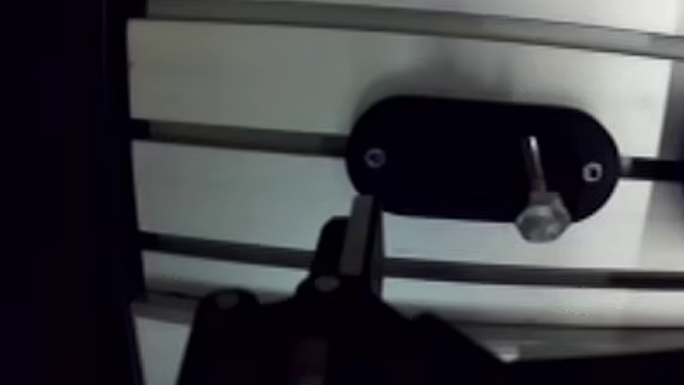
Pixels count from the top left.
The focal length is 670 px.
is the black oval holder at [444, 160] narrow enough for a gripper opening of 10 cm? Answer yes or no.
yes
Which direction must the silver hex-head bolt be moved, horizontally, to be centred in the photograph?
left
